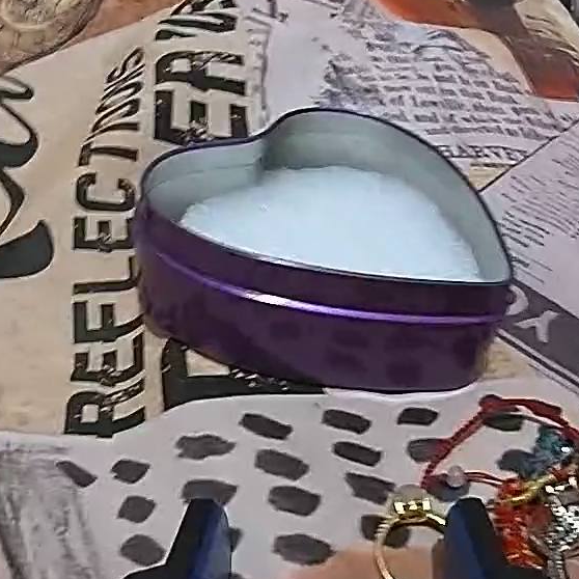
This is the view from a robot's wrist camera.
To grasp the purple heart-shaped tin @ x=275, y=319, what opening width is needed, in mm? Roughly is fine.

95mm

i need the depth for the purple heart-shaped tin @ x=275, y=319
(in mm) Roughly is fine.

149mm

